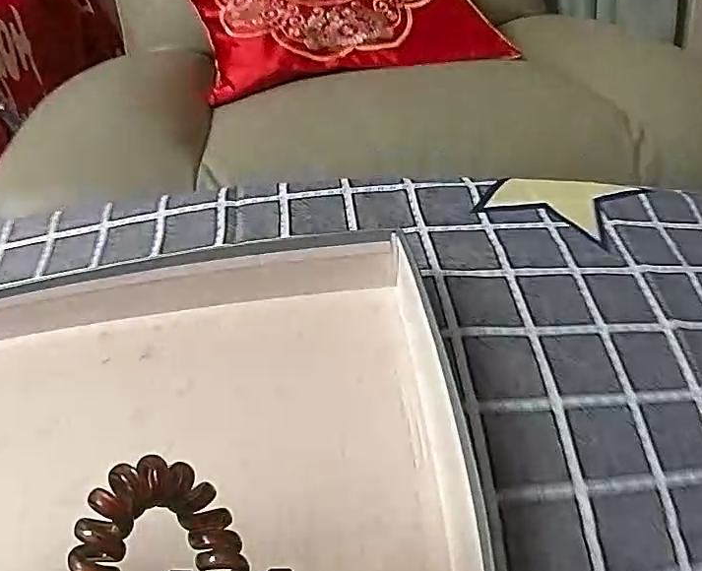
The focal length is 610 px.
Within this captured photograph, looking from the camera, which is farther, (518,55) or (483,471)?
(518,55)

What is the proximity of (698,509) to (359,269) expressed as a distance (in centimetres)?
19.1

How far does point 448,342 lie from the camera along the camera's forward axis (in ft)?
0.926

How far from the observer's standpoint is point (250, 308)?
29.9 cm

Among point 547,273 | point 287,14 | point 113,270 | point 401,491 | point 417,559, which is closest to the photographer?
point 417,559

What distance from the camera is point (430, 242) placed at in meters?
0.340

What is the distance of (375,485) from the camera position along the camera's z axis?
0.736 ft

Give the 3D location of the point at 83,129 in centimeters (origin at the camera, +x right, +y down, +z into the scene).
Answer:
(-29.2, -19.3, 63.6)

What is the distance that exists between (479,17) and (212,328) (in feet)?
2.362

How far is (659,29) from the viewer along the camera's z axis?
3.042ft

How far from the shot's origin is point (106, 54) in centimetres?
132.7

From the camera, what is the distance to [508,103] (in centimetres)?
66.0

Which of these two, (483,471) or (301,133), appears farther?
(301,133)

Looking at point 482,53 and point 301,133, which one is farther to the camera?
point 482,53

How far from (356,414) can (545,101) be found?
547 millimetres

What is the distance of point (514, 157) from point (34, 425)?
516 mm

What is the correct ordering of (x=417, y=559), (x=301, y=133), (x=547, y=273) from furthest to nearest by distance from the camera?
1. (x=301, y=133)
2. (x=547, y=273)
3. (x=417, y=559)

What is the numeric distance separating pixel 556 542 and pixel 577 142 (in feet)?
1.679

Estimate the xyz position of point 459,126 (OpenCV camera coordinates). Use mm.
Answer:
(119, -173, 630)

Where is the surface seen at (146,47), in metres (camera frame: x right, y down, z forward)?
(-0.340, -0.450, 1.005)

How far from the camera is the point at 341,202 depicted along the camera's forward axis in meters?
0.374

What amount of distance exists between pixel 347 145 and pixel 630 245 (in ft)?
1.147

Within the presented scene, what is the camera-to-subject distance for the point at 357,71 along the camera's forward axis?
74.3 cm
